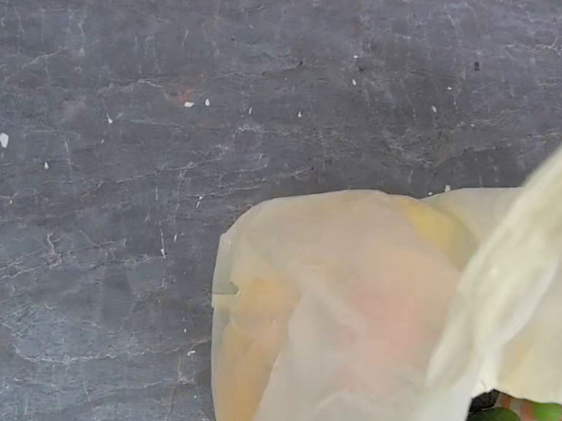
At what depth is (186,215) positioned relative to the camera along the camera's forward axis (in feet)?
1.185

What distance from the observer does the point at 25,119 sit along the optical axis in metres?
0.372

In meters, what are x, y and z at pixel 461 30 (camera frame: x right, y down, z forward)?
(0.169, -0.155, 0.455)

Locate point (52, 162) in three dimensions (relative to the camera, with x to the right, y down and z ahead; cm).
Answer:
(-16.0, -3.0, 36.3)

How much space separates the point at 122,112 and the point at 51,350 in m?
0.167

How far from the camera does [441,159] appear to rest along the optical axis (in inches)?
15.95

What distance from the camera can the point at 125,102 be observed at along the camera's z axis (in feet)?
1.266

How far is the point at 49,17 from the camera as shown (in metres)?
0.404

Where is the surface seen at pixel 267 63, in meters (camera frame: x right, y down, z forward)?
(-0.009, -0.112, 0.415)

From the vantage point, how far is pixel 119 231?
35.1cm

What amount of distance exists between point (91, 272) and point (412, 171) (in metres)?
0.252

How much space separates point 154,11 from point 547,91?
0.352m

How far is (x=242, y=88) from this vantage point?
40.4 cm

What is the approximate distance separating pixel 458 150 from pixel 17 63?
1.151 ft

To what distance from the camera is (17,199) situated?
351mm

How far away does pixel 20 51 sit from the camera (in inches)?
15.36

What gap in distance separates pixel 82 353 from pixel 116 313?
0.101 ft

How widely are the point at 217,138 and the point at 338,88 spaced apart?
0.111m
